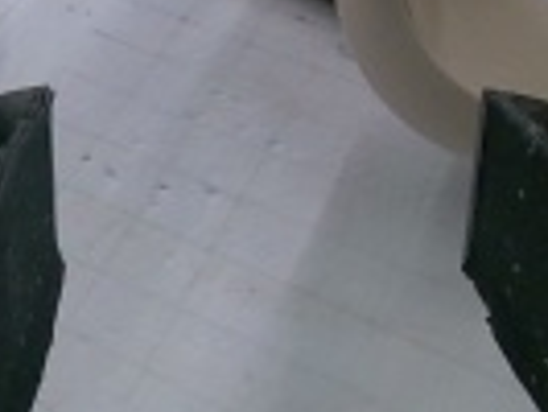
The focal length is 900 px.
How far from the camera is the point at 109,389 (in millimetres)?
225

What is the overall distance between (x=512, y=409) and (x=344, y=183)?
77 millimetres

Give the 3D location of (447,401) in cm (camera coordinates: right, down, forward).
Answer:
(4.2, 4.8, 23.4)

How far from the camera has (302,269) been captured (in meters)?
0.250

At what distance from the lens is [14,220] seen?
0.087 metres

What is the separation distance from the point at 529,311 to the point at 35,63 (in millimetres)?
219

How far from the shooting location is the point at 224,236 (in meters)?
0.254

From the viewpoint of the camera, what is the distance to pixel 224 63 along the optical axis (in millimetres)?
291

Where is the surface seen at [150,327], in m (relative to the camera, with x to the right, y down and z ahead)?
(-0.033, 0.031, 0.236)

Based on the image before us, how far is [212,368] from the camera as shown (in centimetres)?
23.1

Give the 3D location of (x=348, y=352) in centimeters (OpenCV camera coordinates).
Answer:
(1.8, 3.7, 23.8)

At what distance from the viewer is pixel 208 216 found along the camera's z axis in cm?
25.7

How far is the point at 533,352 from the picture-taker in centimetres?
9.9

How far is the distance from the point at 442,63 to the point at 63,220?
0.112 meters

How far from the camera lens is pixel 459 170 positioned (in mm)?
276

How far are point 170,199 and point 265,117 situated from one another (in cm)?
4.3
